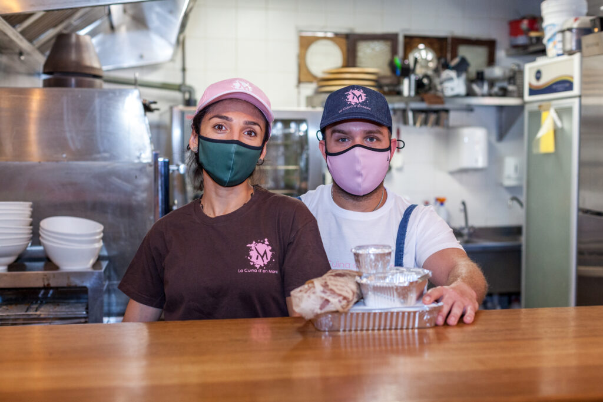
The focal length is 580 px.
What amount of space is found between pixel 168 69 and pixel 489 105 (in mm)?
2770

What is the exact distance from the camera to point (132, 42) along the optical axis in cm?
421

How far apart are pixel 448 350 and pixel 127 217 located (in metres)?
2.09

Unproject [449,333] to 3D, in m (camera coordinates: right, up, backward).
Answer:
(0.29, -0.26, -1.12)

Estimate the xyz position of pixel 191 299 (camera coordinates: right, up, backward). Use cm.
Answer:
(-29, -25, -149)

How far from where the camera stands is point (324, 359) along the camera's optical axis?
37.6 inches

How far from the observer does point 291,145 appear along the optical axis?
4.35 m

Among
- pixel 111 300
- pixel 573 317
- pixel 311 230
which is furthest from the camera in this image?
pixel 111 300

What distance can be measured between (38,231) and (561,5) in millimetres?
3487

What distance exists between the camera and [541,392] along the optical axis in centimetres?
83

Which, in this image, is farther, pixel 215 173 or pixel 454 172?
pixel 454 172

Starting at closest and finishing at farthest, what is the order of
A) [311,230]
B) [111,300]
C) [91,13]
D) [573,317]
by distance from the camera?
[573,317]
[311,230]
[111,300]
[91,13]

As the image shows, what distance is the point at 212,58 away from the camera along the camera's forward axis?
465 centimetres

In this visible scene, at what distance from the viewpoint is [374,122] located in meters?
1.75

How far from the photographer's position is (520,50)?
4.95 metres

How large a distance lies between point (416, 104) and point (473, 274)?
347 centimetres

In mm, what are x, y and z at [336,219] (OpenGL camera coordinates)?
(111, -59, -1820)

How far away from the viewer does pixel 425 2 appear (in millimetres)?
4977

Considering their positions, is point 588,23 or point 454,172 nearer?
point 588,23

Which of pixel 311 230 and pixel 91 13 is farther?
pixel 91 13

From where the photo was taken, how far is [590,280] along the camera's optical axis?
12.1ft

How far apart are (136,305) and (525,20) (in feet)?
14.5

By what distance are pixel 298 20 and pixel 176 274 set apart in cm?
368
